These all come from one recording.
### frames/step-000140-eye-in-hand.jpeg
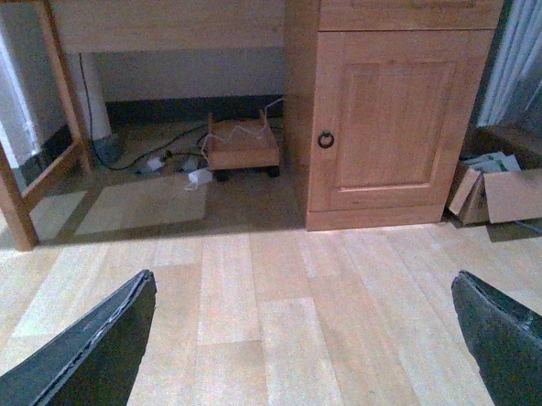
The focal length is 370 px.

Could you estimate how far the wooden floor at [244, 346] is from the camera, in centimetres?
Approximately 72.5 centimeters

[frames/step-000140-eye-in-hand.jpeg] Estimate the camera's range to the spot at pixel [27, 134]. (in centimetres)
Approximately 116.4 centimeters

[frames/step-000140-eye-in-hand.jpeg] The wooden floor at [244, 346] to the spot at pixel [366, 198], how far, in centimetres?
Approximately 51.8 centimeters

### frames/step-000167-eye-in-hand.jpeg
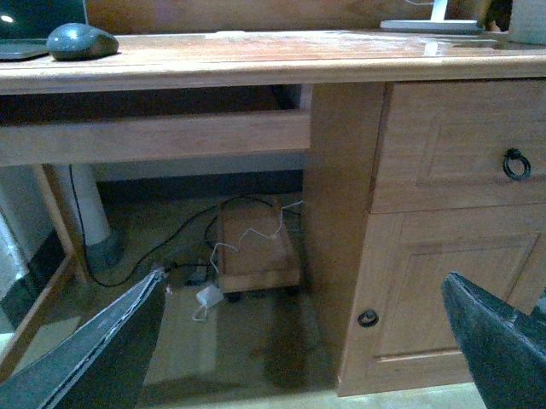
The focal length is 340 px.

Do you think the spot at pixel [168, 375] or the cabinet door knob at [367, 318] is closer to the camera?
The cabinet door knob at [367, 318]

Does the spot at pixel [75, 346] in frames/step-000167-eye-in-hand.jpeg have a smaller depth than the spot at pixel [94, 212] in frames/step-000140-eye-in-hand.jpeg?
Yes

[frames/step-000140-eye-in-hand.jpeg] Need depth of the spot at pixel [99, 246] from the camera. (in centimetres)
Approximately 100.6 centimeters

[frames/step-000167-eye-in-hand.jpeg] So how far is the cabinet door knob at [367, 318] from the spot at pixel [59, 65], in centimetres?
Approximately 63.1 centimeters

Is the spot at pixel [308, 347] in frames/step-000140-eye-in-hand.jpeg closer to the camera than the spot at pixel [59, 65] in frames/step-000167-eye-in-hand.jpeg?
No

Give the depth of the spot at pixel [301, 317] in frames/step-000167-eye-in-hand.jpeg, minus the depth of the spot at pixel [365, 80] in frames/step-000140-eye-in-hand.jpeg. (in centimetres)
13.1 centimeters

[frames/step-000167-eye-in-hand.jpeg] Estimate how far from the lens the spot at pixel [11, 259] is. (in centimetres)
Approximately 95.0 centimeters

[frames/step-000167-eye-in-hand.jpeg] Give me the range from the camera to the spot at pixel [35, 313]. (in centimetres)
Approximately 92.9 centimeters

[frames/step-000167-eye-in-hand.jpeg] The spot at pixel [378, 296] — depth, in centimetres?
Approximately 62.7 centimeters

